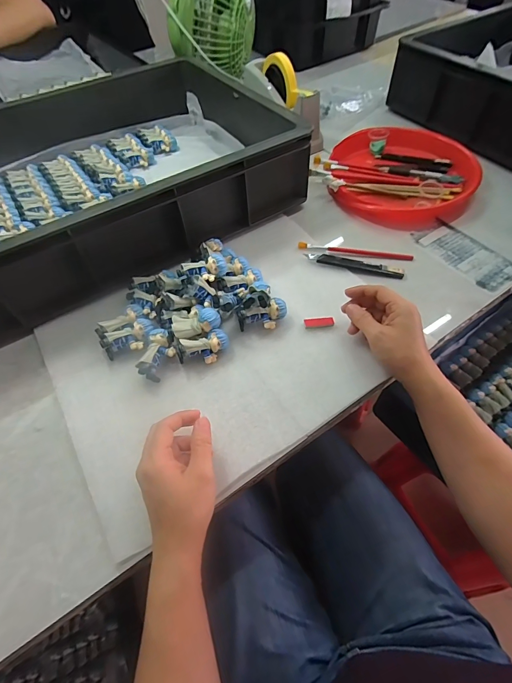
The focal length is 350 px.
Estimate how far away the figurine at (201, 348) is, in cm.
40.9
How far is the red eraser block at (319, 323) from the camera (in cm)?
44.2
